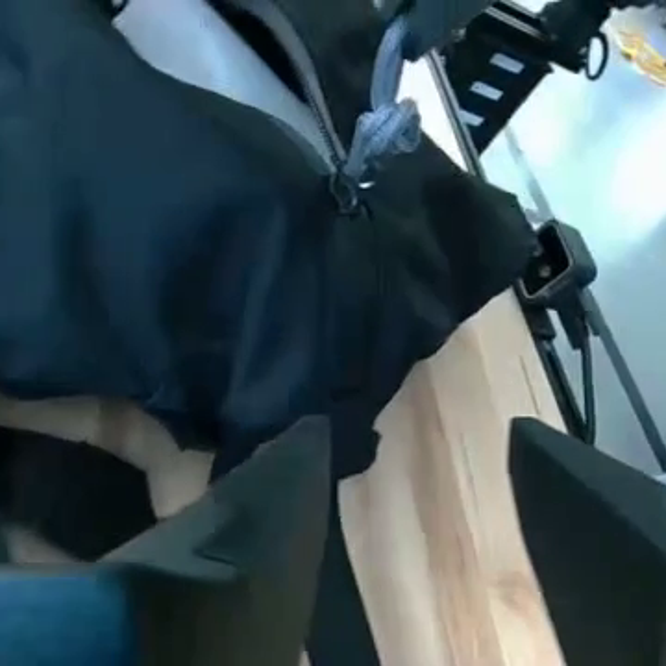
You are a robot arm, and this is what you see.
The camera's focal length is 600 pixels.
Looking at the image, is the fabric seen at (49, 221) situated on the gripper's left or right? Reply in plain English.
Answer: To grasp the fabric seen at (49, 221), the jaws have to slide left.
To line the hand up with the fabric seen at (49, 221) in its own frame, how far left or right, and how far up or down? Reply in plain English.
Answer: To center the fabric seen at (49, 221) on the tool axis, the gripper moves 107 mm left and 27 mm up.
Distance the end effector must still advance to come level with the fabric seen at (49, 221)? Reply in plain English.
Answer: For the fingertips to be even with the fabric seen at (49, 221), the arm must advance 86 mm.
